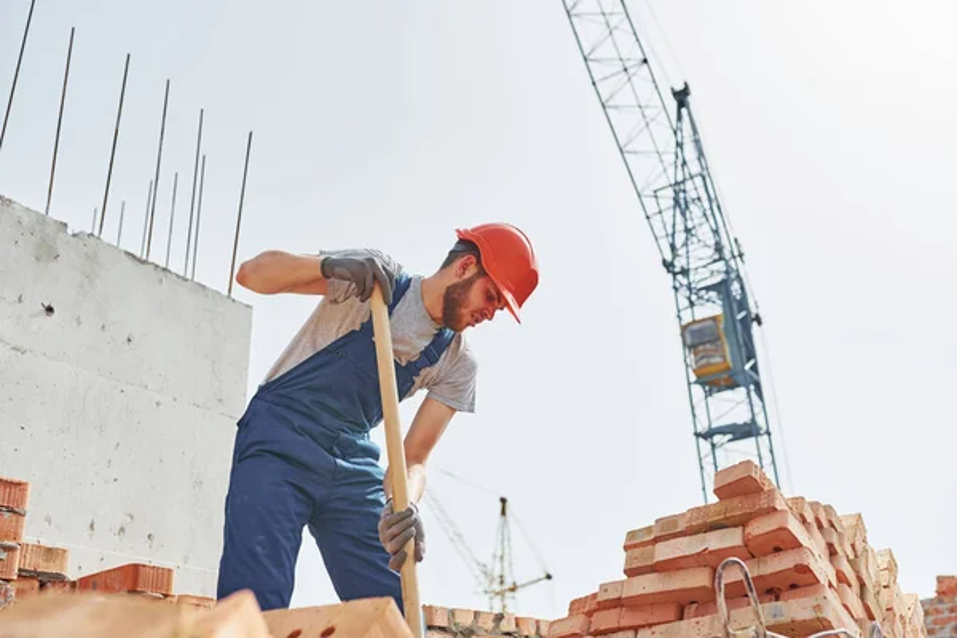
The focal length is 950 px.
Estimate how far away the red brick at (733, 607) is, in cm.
341.4
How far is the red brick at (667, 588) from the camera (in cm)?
352.7
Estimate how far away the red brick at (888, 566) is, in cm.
480.5
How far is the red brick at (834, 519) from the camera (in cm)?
401.6
